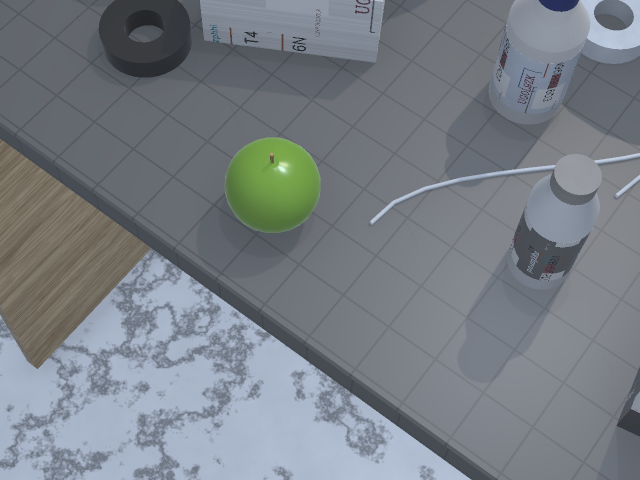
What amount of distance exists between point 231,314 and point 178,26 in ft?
2.638

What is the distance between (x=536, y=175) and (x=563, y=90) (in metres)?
0.067

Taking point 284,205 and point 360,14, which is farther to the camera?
point 360,14

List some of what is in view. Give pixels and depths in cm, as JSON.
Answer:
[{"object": "bottle", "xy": [555, 223], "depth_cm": 70.2}]

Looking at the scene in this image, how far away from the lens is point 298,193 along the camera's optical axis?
752mm

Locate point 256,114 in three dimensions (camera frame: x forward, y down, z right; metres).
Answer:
(0.844, -0.097, -0.049)

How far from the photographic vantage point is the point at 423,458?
59.79 inches

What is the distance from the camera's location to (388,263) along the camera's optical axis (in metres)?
0.788

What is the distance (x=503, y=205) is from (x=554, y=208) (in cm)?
11.6

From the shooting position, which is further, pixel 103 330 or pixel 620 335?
pixel 103 330

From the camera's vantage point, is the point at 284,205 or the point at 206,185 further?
the point at 206,185

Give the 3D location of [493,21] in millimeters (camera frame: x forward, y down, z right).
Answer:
(892, -179, 142)

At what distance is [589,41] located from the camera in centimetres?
86.3

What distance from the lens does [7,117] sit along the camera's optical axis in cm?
83.7

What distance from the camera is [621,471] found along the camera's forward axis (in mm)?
721

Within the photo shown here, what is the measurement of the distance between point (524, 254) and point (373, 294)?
0.359ft

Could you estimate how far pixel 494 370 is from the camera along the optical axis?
0.752m

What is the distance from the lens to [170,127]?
0.837 metres
